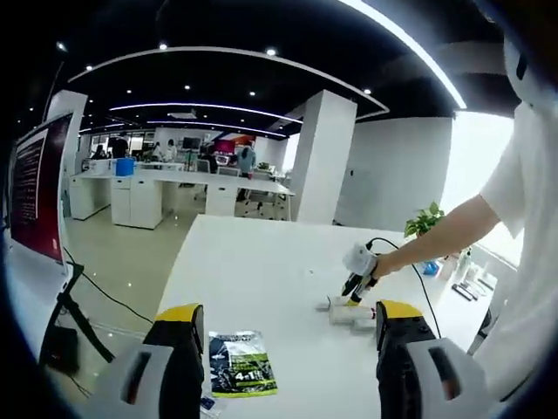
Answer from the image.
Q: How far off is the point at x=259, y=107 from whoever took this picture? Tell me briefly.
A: Depth: 3.74 m.
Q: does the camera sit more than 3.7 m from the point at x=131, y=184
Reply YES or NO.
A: NO
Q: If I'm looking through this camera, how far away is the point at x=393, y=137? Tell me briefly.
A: It's 2.80 m away.
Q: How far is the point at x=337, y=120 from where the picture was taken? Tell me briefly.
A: Maybe 2.56 m.
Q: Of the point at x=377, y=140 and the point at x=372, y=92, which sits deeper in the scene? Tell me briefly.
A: The point at x=377, y=140 is more distant.
